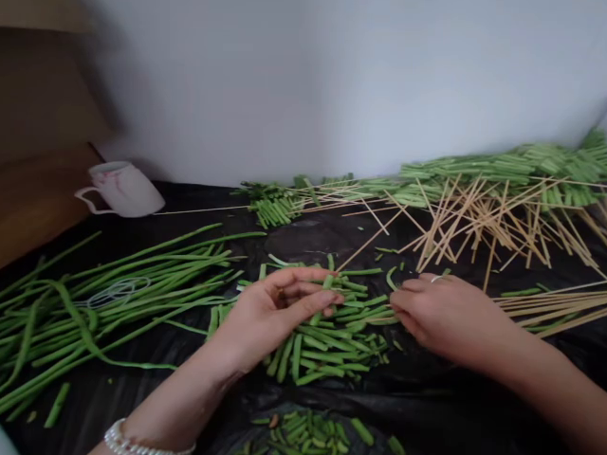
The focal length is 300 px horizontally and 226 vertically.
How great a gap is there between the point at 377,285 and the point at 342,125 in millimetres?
437

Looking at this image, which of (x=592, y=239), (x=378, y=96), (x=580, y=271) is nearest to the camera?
(x=580, y=271)

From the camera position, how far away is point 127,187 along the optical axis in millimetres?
578

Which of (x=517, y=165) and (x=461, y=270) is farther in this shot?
(x=517, y=165)

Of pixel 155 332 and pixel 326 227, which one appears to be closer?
pixel 155 332

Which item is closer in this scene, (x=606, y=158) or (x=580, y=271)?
(x=580, y=271)

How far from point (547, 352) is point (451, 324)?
6.6cm

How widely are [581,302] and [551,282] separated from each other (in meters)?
0.049

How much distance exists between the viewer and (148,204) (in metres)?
0.612

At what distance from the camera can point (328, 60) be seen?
56.4 centimetres

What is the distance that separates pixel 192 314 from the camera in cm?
37.7

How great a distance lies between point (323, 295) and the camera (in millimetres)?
260

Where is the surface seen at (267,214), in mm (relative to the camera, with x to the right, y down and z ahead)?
(-62, -29, 547)

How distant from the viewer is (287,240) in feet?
1.619

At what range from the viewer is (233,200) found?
63.5 cm

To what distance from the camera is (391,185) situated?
1.775 feet

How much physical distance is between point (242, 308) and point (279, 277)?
0.150 ft

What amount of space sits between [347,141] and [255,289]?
1.576 ft

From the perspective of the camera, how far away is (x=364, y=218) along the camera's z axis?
0.518 m

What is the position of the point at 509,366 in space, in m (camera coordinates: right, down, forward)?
(0.139, 0.125, 0.179)

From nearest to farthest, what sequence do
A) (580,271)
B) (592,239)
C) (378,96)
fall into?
(580,271)
(592,239)
(378,96)

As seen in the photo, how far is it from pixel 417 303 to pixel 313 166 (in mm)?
483

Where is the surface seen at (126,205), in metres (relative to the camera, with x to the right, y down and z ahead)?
(-0.321, -0.052, 0.595)
